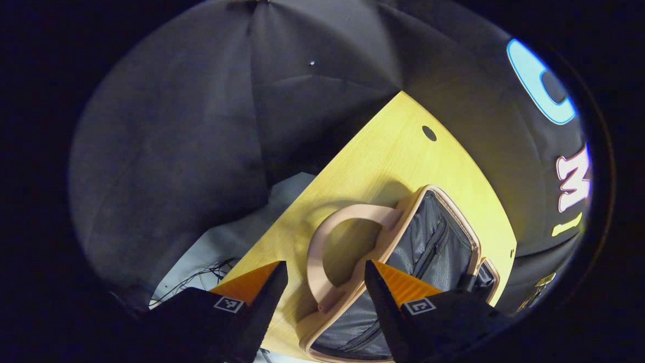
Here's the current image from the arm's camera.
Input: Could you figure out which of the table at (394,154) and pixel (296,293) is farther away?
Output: table at (394,154)
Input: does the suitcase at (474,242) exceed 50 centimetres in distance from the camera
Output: No.
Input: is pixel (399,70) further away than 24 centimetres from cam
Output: Yes.
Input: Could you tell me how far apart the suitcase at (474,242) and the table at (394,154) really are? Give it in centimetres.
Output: 23.6
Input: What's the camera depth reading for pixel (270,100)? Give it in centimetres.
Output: 39.2
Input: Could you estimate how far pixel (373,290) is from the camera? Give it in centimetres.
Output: 10.0
